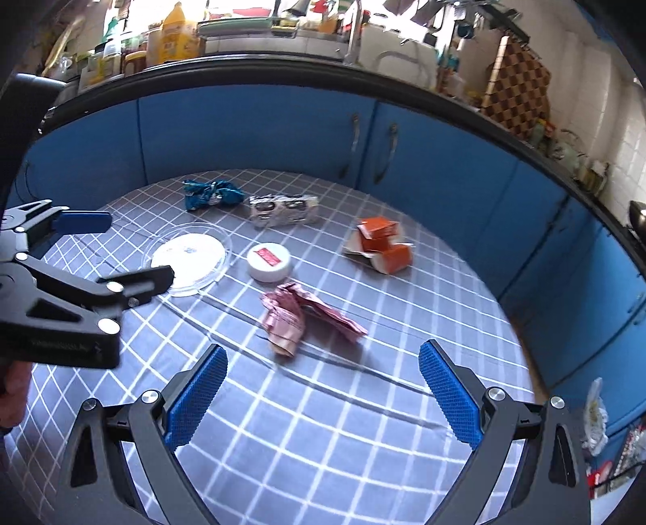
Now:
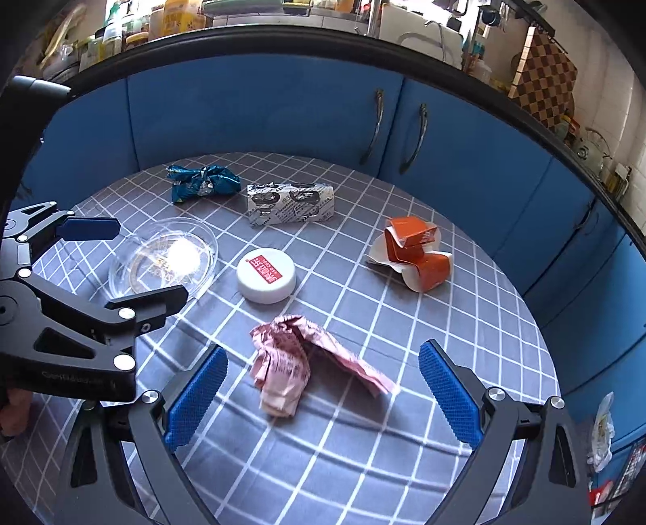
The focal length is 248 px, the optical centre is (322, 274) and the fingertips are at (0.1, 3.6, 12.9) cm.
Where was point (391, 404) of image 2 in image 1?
[366, 349]
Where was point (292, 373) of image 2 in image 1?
[292, 323]
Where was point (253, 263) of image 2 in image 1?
[259, 253]
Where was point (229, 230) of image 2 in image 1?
[236, 231]
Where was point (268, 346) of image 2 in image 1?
[274, 305]
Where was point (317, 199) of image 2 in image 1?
[305, 207]
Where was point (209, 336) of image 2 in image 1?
[227, 305]
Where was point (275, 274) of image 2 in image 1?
[275, 260]
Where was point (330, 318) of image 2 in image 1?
[317, 290]
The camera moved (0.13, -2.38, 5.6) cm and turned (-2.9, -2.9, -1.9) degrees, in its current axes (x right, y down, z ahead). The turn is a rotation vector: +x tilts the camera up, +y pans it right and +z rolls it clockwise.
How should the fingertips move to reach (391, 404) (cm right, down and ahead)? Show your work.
In image 1: (366, 349)
Lens distortion: too large to triangulate
Depth by eye ≈ 12.1 cm
Right of the camera ≈ 3.9 cm
Down from the camera ≈ 7.2 cm
Offset = (right, down, depth) - fingertips = (3.9, 7.2, 12.1) - (0.1, 3.6, 12.9) = (3.8, 3.6, -0.8) cm
Between the fingers? no
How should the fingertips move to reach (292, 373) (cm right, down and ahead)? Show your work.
In image 1: (292, 323)
Lens distortion: too large to triangulate
Depth by eye ≈ 11.2 cm
Right of the camera ≈ -1.4 cm
Down from the camera ≈ 4.8 cm
Offset = (right, down, depth) - fingertips = (-1.4, 4.8, 11.2) - (0.1, 3.6, 12.9) = (-1.5, 1.2, -1.7) cm
Between the fingers? yes
